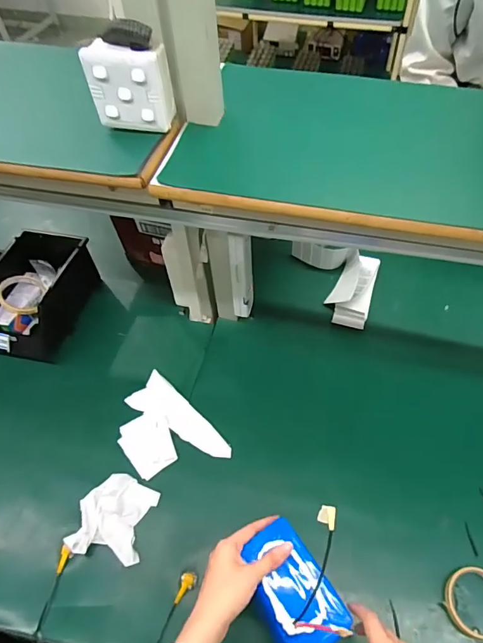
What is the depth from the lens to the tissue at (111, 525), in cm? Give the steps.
Edge pixels: (111, 474), (85, 553)
Physical size parallel to the image plane ≈ 13.0 cm
Size in the image = sqrt((111 - 85)^2 + (553 - 474)^2) = 83 px
Focal length ≈ 420 px
Distance = focal length * physical size / size in the image = 420 * 13.0 / 83 = 65.8 cm
